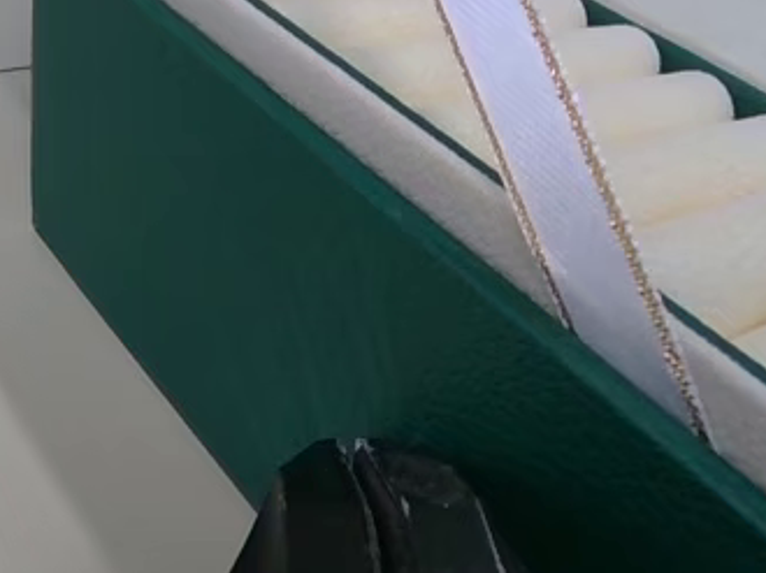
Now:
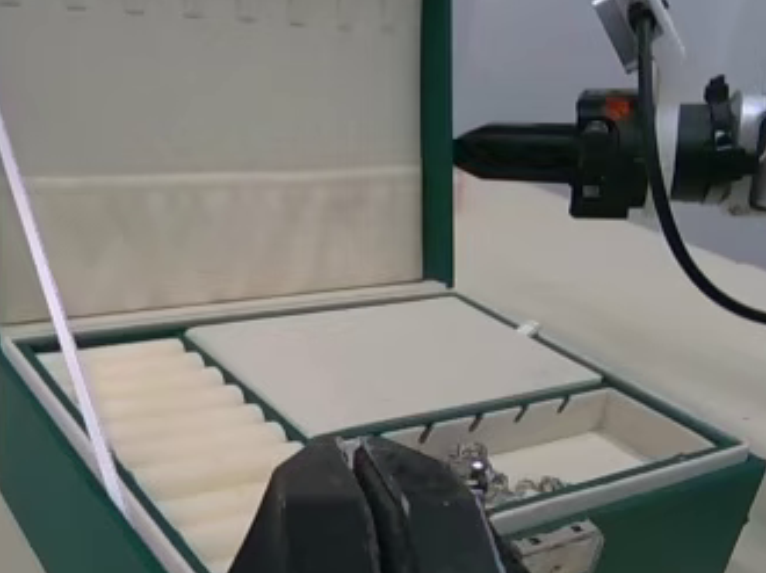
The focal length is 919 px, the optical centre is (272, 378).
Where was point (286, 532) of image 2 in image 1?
on the gripper
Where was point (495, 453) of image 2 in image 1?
out of view
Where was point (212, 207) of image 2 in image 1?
out of view
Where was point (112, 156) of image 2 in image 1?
out of view
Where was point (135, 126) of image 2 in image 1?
out of view
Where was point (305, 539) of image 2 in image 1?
on the gripper
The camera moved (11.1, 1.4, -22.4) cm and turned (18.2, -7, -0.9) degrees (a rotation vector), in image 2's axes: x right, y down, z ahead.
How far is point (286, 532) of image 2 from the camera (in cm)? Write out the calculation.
Match in image 1: it moves with the camera, so can't triangulate
Estimated depth ≈ 7.3 cm
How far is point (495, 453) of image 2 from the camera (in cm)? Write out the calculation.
Match in image 1: out of view, so can't triangulate
Estimated depth ≈ 33.4 cm
